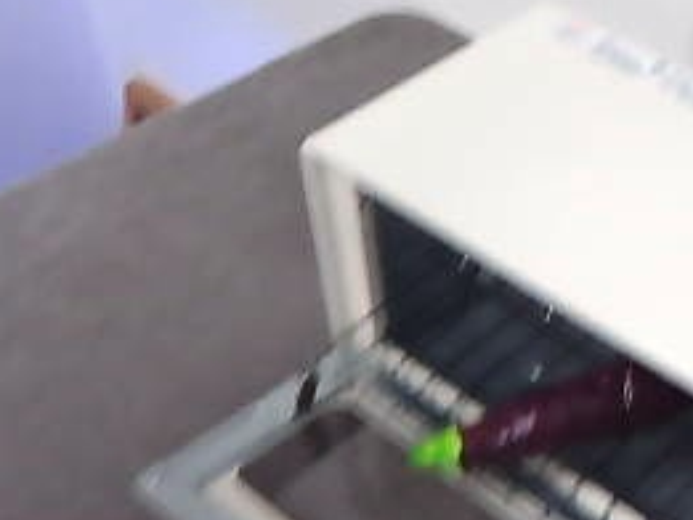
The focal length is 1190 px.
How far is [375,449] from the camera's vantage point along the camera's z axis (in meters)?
0.765

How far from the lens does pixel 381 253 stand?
0.730 metres

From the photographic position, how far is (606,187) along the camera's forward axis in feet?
2.036

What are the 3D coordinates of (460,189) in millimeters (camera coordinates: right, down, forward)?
(59, -37, 629)

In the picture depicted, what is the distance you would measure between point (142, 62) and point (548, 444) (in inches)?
45.06

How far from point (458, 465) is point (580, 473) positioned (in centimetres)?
9.3

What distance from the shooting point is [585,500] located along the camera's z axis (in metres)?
0.666

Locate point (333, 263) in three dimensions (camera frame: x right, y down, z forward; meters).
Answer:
(-0.008, 0.003, 0.737)

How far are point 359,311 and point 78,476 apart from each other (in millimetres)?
200

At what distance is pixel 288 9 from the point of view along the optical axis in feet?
4.320

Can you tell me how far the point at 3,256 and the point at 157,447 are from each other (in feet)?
0.743

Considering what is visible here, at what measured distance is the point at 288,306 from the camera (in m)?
0.867

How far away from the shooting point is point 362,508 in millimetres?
733

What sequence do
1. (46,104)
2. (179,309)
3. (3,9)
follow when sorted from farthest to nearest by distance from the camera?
1. (46,104)
2. (3,9)
3. (179,309)

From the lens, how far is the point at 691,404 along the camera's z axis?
0.650m

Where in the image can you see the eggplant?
[558,420]

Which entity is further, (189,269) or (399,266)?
(189,269)

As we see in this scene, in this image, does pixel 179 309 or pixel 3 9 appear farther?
pixel 3 9
